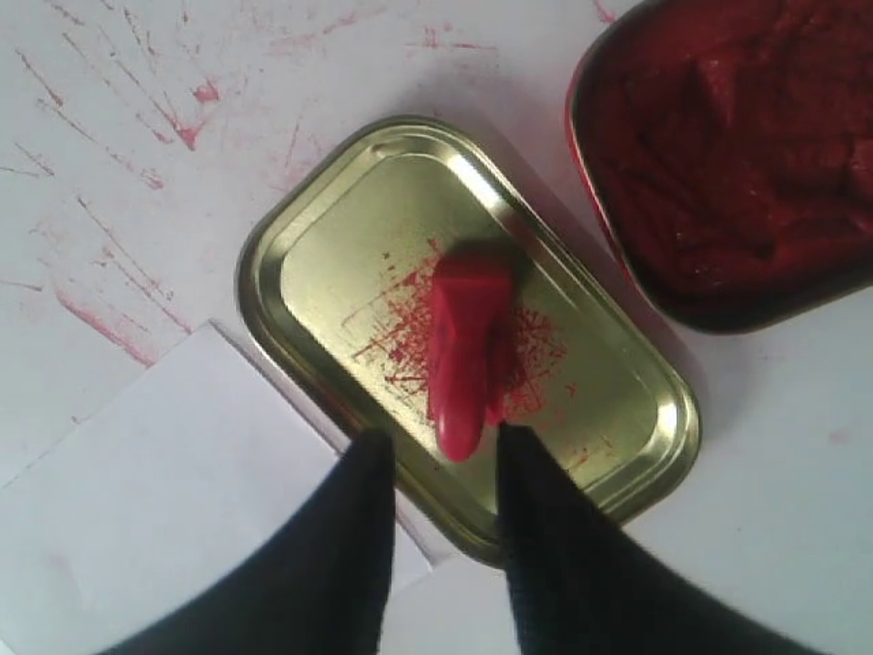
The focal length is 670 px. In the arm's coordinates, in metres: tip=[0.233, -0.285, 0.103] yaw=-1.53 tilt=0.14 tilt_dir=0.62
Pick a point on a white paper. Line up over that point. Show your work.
White paper: pixel (150, 504)
Where the gripper would land: (453, 398)
Offset right in the picture ≈ -0.103 m
Offset up in the picture ≈ -0.062 m
Picture right, in the arm's axes = (cos(yaw), sin(yaw)) = (cos(-1.53), sin(-1.53)) = (0.041, -0.999)
Picture up, in the arm's axes = (-sin(yaw), cos(yaw)) = (0.999, 0.041)
Move = offset right × picture right + offset up × picture up = -0.103 × (0.041, -0.999) + (-0.062) × (0.999, 0.041) = (-0.066, 0.100) m
Goal = tip + move = (0.233, -0.285) + (-0.066, 0.100) = (0.167, -0.185) m
Length of the move = √((-0.066)² + 0.100²) = 0.120 m
Lined up before the move (within 0.02 m)? 0.120 ≥ 0.02, so no
